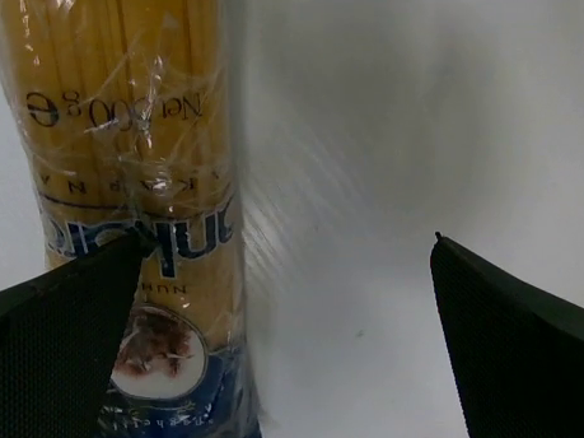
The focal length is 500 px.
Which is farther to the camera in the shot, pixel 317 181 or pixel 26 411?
pixel 317 181

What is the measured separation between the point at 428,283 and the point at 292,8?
129 mm

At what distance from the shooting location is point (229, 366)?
0.673ft

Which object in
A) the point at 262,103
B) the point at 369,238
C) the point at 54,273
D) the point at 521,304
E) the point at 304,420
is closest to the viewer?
the point at 521,304

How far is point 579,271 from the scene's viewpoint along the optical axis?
214 millimetres

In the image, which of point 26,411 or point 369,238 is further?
point 369,238

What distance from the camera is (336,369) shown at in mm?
251

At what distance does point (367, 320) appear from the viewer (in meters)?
0.23

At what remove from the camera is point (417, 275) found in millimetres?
212

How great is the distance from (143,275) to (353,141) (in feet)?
0.27

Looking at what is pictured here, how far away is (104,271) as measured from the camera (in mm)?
127

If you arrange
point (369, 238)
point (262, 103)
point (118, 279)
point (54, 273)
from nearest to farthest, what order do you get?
point (54, 273) → point (118, 279) → point (262, 103) → point (369, 238)

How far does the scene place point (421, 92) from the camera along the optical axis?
15.8 cm

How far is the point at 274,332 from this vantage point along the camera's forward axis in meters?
0.23

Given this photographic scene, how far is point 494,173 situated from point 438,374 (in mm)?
124

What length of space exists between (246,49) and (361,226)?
0.08 meters

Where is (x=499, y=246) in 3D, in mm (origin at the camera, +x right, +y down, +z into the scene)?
(85, 11, 203)

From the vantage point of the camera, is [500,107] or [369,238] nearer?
[500,107]

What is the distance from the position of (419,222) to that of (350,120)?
0.05m

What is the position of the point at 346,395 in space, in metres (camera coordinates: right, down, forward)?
(0.029, 0.091, 0.266)

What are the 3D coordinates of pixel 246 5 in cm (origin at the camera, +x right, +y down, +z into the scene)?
(-1.3, -6.1, 13.9)

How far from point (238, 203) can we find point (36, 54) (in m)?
0.08

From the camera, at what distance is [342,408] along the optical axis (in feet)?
0.90
